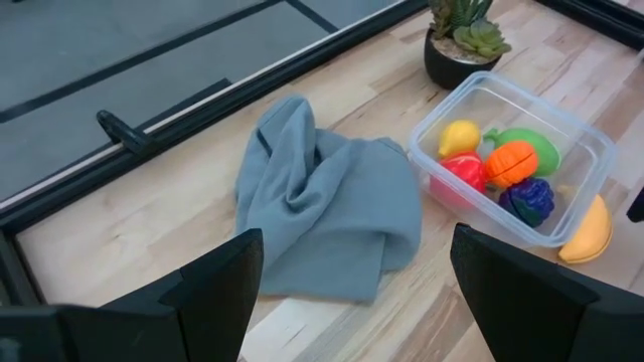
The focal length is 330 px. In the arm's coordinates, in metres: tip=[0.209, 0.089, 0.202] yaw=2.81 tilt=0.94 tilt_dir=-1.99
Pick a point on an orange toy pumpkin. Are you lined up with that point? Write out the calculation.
Orange toy pumpkin: pixel (513, 161)
Where the gripper would land if lowered vertically: (311, 340)
Gap right in the picture ≈ 0.197 m
Gap up in the picture ≈ 0.156 m
Picture right, in the arm's axes = (cos(yaw), sin(yaw)) = (cos(2.81), sin(2.81)) = (-0.946, 0.326)
Picture up, in the arm's axes = (-sin(yaw), cos(yaw)) = (-0.326, -0.946)
Move = gap right · picture right + gap up · picture up = 0.197 · (-0.946, 0.326) + 0.156 · (-0.326, -0.946) = (-0.237, -0.083) m
Target = tip + move = (0.209, 0.089) + (-0.237, -0.083) = (-0.028, 0.006) m
Length of the move = √((-0.237)² + (-0.083)²) = 0.251 m
Lined up (within 0.02 m)? 0.251 ≥ 0.02, so no
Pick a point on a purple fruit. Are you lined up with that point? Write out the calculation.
Purple fruit: pixel (526, 199)
Where the gripper would land if lowered vertically: (311, 340)
Gap right in the picture ≈ 0.207 m
Gap up in the picture ≈ 0.120 m
Picture right, in the arm's axes = (cos(yaw), sin(yaw)) = (cos(2.81), sin(2.81)) = (-0.946, 0.326)
Picture up, in the arm's axes = (-sin(yaw), cos(yaw)) = (-0.326, -0.946)
Move = gap right · picture right + gap up · picture up = 0.207 · (-0.946, 0.326) + 0.120 · (-0.326, -0.946) = (-0.235, -0.046) m
Target = tip + move = (0.209, 0.089) + (-0.235, -0.046) = (-0.026, 0.043) m
Length of the move = √((-0.235)² + (-0.046)²) = 0.239 m
Lined up (within 0.02 m)? 0.239 ≥ 0.02, so no
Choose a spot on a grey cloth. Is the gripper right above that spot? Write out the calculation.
Grey cloth: pixel (327, 195)
Where the gripper would land if lowered vertically: (311, 340)
Gap right in the picture ≈ 0.006 m
Gap up in the picture ≈ 0.105 m
Picture right, in the arm's axes = (cos(yaw), sin(yaw)) = (cos(2.81), sin(2.81)) = (-0.946, 0.326)
Picture up, in the arm's axes = (-sin(yaw), cos(yaw)) = (-0.326, -0.946)
Move = gap right · picture right + gap up · picture up = 0.006 · (-0.946, 0.326) + 0.105 · (-0.326, -0.946) = (-0.040, -0.097) m
Target = tip + move = (0.209, 0.089) + (-0.040, -0.097) = (0.169, -0.008) m
Length of the move = √((-0.040)² + (-0.097)²) = 0.105 m
Lined up (within 0.02 m)? 0.105 ≥ 0.02, so no
